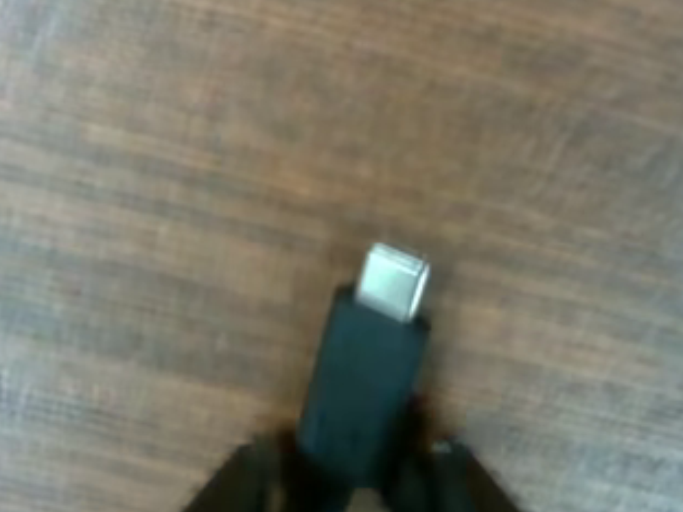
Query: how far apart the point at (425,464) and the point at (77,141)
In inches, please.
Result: 2 inches
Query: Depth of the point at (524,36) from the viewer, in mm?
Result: 80 millimeters
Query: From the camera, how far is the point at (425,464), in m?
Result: 0.09 meters
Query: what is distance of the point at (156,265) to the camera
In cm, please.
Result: 9 centimeters
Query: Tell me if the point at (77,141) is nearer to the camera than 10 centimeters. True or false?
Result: True
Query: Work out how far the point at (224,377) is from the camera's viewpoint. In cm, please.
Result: 9 centimeters
